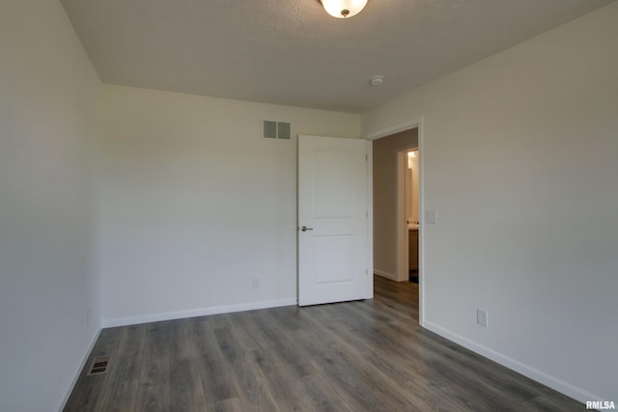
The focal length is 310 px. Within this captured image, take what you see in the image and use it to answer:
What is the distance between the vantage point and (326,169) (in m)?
3.91

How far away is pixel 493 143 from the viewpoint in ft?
8.19

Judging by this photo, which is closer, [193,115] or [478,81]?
[478,81]

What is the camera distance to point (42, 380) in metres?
1.60

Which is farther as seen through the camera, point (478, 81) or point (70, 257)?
point (478, 81)

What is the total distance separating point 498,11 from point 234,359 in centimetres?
306

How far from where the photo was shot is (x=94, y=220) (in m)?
2.81

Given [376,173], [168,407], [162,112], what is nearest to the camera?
[168,407]

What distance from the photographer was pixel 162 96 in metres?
3.32

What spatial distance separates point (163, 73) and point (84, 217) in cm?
143

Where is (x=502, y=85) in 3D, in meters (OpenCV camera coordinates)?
(1.50, -0.94, 2.43)

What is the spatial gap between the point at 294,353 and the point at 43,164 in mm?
2155

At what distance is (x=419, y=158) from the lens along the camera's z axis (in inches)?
127

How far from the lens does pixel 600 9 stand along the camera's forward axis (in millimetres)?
1870

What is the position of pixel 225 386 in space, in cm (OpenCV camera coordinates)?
(-57, 124, 215)

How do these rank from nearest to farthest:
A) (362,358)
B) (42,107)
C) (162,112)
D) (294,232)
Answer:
1. (42,107)
2. (362,358)
3. (162,112)
4. (294,232)

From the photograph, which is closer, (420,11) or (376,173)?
(420,11)

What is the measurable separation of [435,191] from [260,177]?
1947 millimetres

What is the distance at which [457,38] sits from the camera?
2.25 meters

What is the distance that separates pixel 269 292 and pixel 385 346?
1561 mm

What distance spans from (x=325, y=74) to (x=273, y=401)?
8.65 ft

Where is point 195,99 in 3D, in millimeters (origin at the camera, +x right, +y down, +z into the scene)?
(-1245, -1166, 3443)

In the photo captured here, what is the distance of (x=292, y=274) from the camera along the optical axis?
390cm
